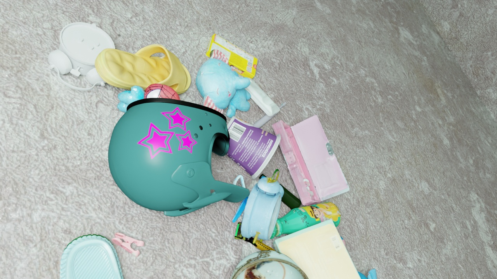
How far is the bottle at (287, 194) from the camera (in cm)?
88.8
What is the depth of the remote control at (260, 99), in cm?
99.9
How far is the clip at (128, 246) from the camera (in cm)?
63.7
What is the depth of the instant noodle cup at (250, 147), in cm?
85.2
